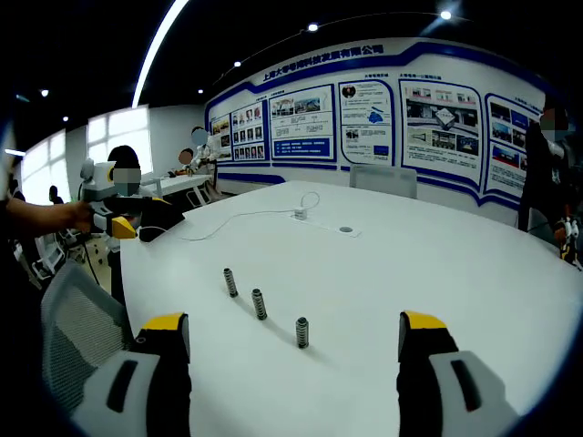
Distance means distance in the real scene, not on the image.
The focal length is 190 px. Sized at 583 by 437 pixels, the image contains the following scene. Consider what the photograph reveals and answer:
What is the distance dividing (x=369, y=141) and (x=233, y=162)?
2.815 metres

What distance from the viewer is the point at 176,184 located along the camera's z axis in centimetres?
186.0

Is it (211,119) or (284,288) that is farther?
(211,119)

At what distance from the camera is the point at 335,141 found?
7.256ft

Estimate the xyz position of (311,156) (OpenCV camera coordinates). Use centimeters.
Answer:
(23.8, -95.7, 251.6)

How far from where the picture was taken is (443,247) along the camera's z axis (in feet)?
1.421

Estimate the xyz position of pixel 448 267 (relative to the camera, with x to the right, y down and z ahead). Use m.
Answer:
(0.374, 0.101, 0.349)

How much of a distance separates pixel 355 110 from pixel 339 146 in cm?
50.9

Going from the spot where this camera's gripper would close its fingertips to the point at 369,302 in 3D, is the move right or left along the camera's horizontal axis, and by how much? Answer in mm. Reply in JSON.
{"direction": "right", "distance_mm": 125}

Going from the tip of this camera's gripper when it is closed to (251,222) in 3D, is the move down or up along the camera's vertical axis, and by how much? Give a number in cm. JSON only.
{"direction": "up", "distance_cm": 7.3}

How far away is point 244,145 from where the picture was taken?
332.2 cm

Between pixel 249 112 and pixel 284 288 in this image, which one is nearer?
pixel 284 288

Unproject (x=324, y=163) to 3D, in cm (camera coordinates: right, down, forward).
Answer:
(39.9, -82.7, 243.8)

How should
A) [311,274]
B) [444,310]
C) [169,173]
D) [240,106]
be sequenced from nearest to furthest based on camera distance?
[444,310]
[311,274]
[169,173]
[240,106]

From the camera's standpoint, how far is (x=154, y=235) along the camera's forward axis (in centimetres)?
56.5

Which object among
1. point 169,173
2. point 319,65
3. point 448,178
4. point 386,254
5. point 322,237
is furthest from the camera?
point 169,173

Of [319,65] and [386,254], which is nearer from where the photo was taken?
[386,254]

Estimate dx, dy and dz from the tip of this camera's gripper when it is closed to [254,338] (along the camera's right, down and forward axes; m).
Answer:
(-0.062, 0.102, 0.117)

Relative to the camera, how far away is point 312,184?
1226mm

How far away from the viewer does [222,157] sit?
394.4cm

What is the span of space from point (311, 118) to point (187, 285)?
99.77 inches

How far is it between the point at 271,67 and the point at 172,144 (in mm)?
2884

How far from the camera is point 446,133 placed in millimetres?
1318

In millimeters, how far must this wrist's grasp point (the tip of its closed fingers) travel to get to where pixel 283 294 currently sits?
216

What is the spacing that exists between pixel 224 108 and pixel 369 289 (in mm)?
4334

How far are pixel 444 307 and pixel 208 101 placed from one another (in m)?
5.290

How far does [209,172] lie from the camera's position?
2.509 metres
